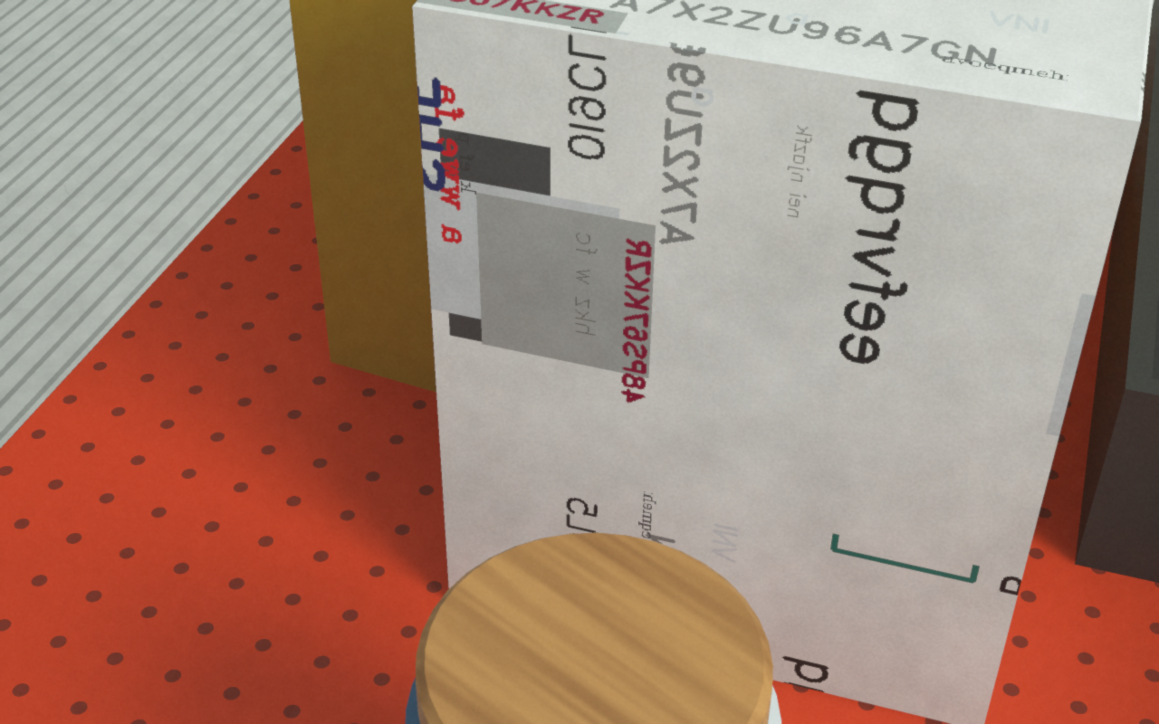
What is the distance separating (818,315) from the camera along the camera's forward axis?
40.7cm

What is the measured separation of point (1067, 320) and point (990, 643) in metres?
0.114

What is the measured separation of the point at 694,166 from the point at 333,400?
24.1 cm

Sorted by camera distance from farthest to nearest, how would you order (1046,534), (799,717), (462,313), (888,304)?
(1046,534), (799,717), (462,313), (888,304)

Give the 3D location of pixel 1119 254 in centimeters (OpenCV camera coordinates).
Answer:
(20.2, -4.0, 61.7)

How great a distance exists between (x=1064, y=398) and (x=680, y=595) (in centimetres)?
11.5

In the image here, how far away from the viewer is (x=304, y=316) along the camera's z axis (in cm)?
63.2

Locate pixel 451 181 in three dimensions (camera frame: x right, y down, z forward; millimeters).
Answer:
(-32, -46, 416)

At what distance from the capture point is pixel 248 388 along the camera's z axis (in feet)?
1.966

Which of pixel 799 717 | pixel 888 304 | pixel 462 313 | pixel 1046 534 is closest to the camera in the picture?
pixel 888 304

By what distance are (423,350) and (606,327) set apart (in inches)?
6.69

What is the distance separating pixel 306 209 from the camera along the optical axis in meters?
0.688

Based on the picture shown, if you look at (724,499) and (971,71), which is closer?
(971,71)

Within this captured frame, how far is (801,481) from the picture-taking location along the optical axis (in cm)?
44.3

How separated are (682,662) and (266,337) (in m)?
0.324

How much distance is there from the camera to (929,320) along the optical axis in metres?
0.398

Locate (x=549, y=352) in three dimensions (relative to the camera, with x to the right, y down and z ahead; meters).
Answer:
(-0.008, -0.003, 0.442)

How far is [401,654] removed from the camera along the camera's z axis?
0.503 m

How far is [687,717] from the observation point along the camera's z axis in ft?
1.077

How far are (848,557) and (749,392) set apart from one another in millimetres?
61

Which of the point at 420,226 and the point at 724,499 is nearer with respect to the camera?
the point at 724,499

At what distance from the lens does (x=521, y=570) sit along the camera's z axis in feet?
1.177
